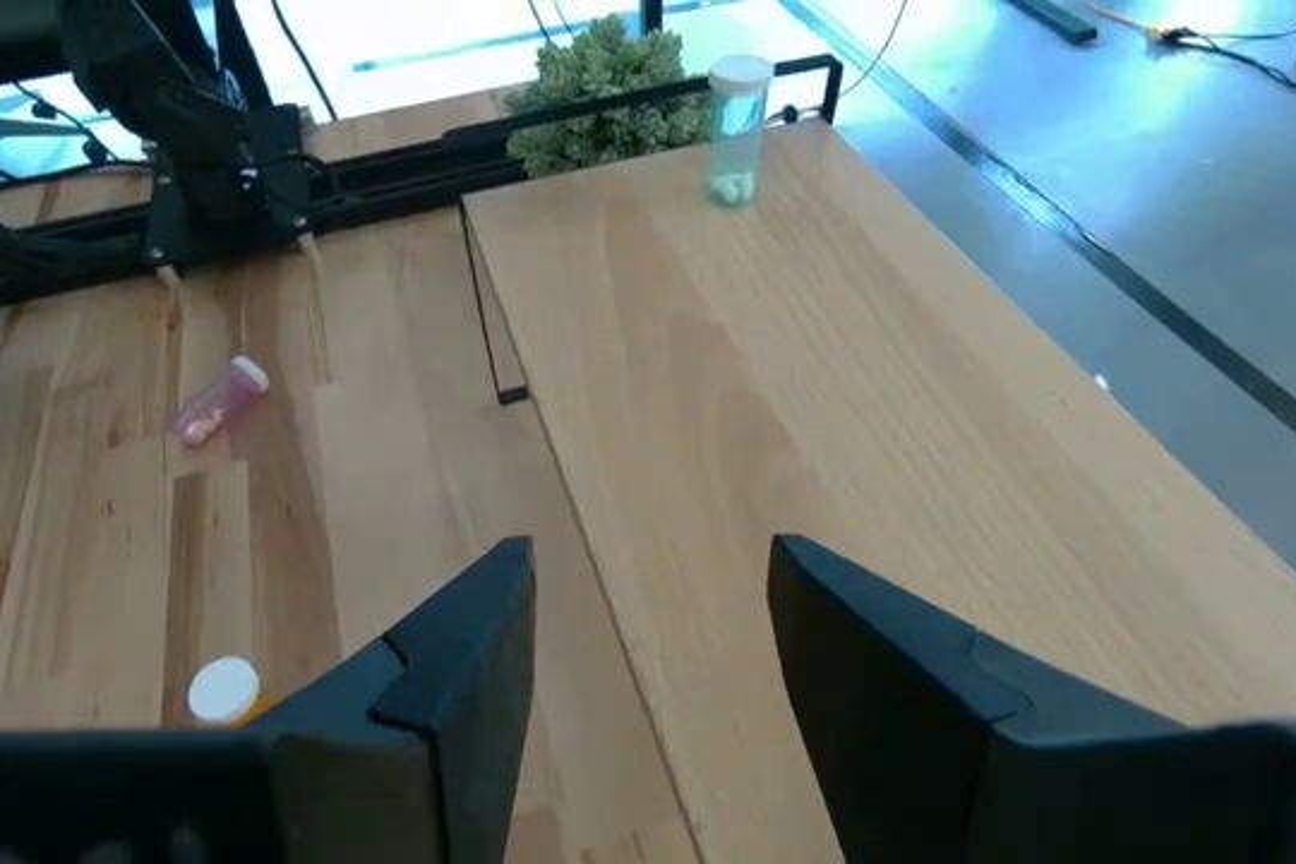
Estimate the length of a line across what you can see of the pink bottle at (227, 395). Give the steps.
Actual span ~ 6.4 cm
Edge pixels: (180, 440), (257, 367)
Span in the image = sqrt((257 - 180)**2 + (440 - 367)**2) = 106 px
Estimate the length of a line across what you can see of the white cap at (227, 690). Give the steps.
Actual span ~ 2.7 cm
Edge pixels: (190, 690), (258, 690)
Span in the image = 258 - 190 = 68 px
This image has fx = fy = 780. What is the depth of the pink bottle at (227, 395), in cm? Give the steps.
Distance from the camera = focal length * actual span / span in the image = 780 * 6.4 / 106 = 47.1 cm
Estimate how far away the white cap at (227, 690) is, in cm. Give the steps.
Distance from the camera = focal length * actual span / span in the image = 780 * 2.7 / 68 = 31.0 cm
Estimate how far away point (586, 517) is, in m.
0.26
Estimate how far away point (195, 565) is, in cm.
42.2
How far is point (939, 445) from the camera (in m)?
0.27
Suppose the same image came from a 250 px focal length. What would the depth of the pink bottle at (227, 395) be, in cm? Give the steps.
Distance from the camera = focal length * actual span / span in the image = 250 * 6.4 / 106 = 15.1 cm
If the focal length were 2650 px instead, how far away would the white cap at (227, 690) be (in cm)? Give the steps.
Distance from the camera = focal length * actual span / span in the image = 2650 * 2.7 / 68 = 105.2 cm
